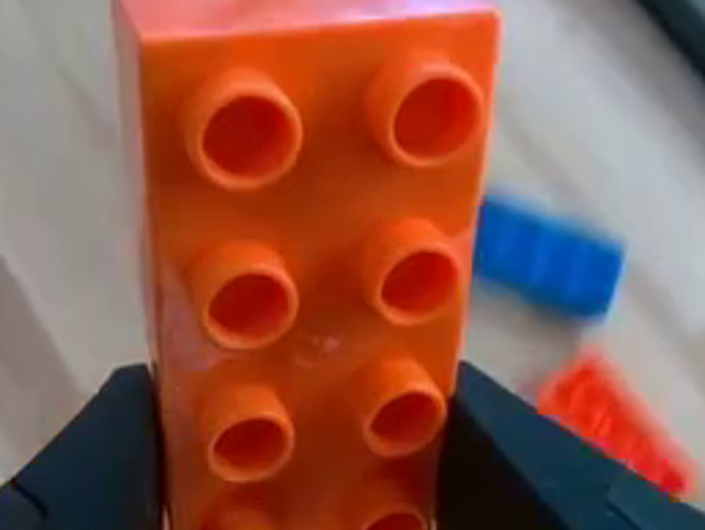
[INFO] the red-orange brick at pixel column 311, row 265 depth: 0.084 metres
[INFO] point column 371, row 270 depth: 0.083 metres
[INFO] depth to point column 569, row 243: 0.400 metres
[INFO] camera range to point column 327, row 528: 0.098 metres
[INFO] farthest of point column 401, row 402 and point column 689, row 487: Point column 689, row 487
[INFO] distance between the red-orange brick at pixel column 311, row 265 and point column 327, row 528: 0.032 metres
